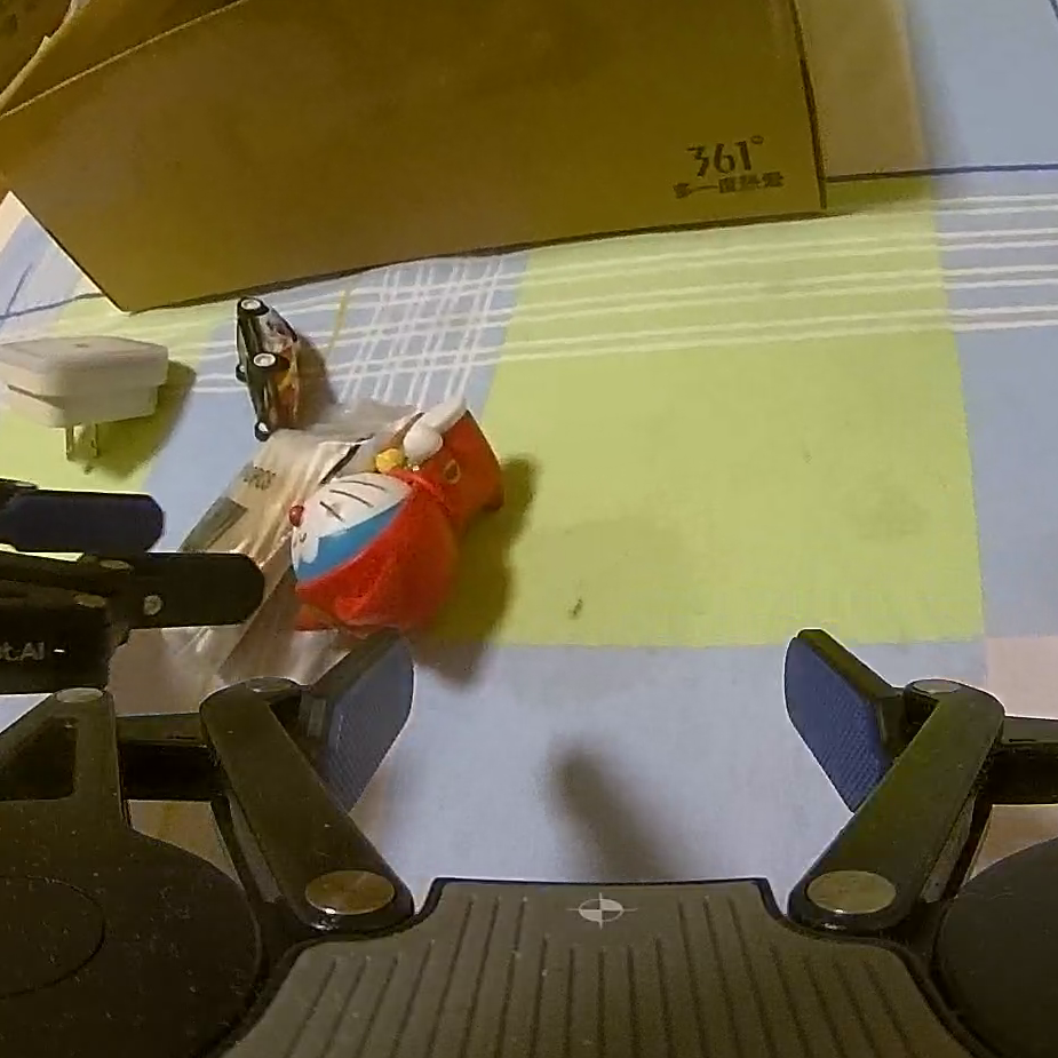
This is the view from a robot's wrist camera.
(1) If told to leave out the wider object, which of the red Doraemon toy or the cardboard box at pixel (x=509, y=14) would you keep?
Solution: the red Doraemon toy
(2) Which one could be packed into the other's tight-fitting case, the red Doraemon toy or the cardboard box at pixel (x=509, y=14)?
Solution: the red Doraemon toy
